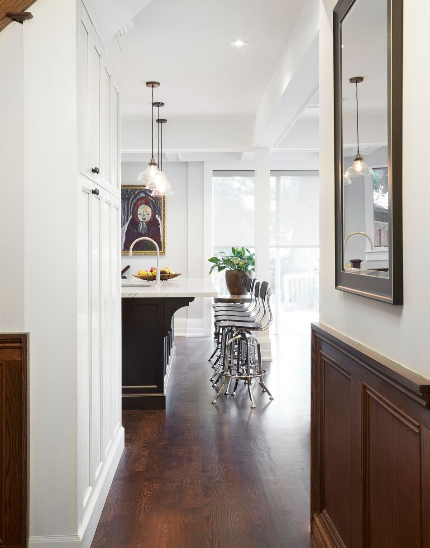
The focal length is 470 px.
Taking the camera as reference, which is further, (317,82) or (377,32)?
(317,82)

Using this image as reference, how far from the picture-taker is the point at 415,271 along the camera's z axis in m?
1.11

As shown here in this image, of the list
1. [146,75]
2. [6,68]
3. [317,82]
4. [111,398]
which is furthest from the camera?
[146,75]

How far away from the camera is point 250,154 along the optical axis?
22.2 feet

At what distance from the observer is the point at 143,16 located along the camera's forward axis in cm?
316

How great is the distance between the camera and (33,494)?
1.81m

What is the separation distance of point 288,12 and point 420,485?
3.00 metres

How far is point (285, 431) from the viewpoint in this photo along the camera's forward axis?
3.29 m

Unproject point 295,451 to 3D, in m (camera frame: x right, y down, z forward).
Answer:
(0.50, 1.11, 2.95)

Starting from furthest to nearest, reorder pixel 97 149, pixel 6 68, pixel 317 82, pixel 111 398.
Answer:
1. pixel 317 82
2. pixel 111 398
3. pixel 97 149
4. pixel 6 68

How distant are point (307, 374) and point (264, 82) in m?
2.91

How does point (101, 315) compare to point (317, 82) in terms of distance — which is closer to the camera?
point (101, 315)

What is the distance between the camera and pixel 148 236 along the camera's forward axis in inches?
288

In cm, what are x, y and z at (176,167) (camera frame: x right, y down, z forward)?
(-61, -167, 738)

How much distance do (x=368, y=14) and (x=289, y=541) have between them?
1.99 metres

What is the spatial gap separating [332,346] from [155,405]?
2352mm

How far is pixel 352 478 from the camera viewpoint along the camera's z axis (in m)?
1.55

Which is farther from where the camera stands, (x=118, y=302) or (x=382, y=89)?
(x=118, y=302)

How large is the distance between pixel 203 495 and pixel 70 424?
0.92 metres

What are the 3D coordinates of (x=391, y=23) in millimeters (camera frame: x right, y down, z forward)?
(447, -636, 1198)

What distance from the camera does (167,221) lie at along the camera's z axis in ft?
24.3

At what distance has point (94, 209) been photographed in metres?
2.21

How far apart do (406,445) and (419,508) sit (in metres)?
0.14
